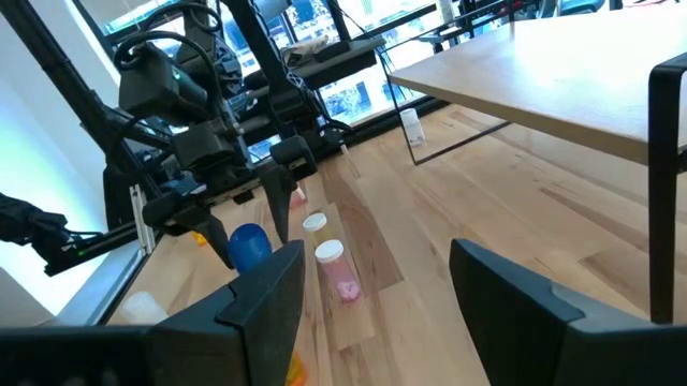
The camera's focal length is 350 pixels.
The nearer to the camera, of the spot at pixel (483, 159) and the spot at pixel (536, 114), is the spot at pixel (536, 114).
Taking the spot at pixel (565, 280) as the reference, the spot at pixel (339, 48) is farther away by 815 mm.
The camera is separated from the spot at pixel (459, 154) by 534 mm.
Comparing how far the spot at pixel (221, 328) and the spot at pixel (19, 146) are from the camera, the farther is the spot at pixel (19, 146).
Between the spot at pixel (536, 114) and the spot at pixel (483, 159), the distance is 294 mm.
